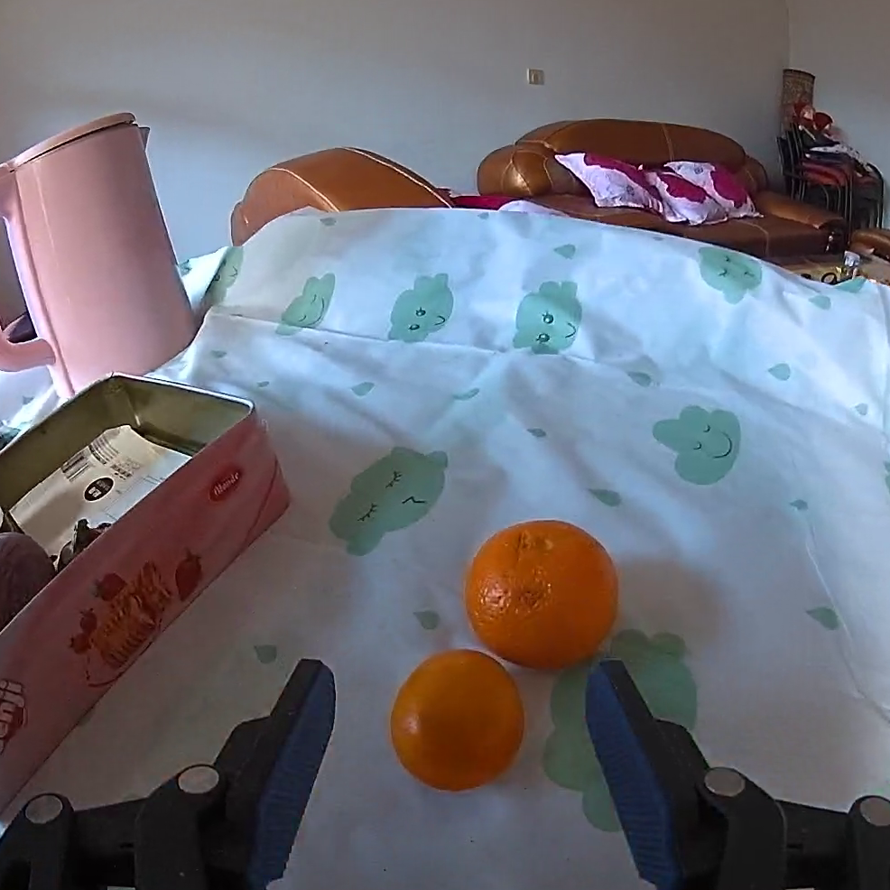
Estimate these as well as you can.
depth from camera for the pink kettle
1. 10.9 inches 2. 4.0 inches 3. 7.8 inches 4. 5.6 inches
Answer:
1. 10.9 inches
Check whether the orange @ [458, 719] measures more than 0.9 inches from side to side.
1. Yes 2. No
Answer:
1. Yes
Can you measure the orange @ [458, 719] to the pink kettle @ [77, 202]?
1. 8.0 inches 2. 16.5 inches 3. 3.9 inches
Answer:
2. 16.5 inches
